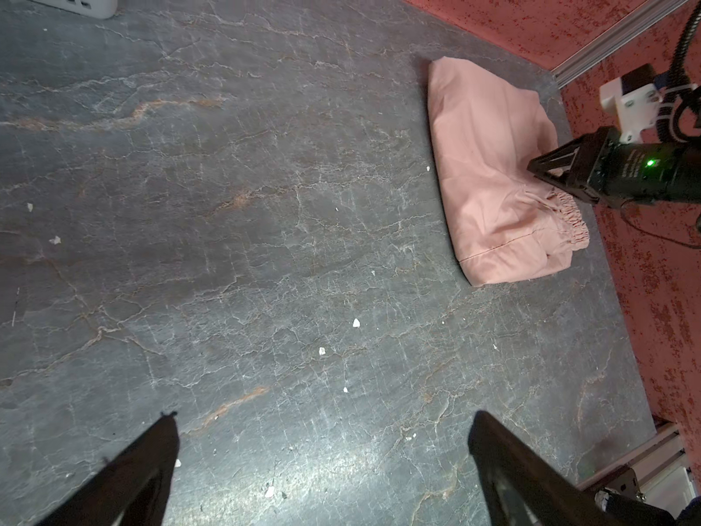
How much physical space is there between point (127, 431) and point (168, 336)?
6.7 centimetres

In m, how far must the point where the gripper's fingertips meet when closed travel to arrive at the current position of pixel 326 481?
0.222

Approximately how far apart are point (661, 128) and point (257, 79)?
0.453 meters

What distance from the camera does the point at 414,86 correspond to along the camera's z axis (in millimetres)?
458

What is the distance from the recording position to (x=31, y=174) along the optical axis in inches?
8.03

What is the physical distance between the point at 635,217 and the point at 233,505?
2.767ft

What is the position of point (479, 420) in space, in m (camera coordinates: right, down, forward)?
(0.039, 0.045, 0.095)

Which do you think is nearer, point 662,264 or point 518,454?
point 518,454

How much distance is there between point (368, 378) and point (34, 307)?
284mm

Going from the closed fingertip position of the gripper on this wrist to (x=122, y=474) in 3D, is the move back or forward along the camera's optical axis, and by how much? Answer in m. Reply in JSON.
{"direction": "back", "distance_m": 0.028}

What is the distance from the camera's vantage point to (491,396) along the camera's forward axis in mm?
397

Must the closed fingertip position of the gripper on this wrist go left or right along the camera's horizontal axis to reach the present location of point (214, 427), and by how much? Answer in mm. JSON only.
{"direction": "left", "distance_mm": 102}

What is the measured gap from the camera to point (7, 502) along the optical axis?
6.55 inches

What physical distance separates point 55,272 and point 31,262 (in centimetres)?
1.6

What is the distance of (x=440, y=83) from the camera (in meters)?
0.449

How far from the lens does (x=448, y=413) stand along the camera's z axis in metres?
0.356

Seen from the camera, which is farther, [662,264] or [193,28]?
[662,264]

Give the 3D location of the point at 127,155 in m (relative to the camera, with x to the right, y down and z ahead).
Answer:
(-0.195, -0.087, 0.241)

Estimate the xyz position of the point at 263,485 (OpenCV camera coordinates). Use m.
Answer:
(-0.073, 0.173, 0.242)

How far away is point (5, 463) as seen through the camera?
6.66 inches

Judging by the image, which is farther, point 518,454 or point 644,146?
point 644,146

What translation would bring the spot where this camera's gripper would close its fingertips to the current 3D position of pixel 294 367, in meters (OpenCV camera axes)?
(-0.045, 0.042, 0.182)

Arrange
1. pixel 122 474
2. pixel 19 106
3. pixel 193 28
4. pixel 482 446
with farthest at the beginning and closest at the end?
pixel 193 28 > pixel 19 106 > pixel 482 446 > pixel 122 474

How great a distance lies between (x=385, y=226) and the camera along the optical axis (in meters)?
0.370

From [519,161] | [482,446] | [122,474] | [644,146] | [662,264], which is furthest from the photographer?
[662,264]

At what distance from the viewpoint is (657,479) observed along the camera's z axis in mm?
543

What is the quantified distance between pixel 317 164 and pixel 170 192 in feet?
0.519
